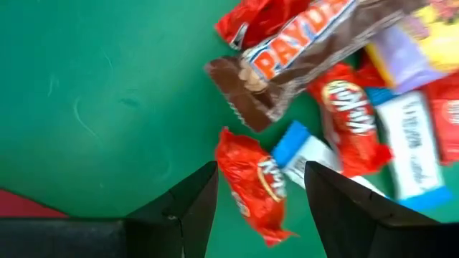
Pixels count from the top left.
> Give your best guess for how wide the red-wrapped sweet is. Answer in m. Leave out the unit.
0.031
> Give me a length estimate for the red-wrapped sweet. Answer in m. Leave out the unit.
0.077
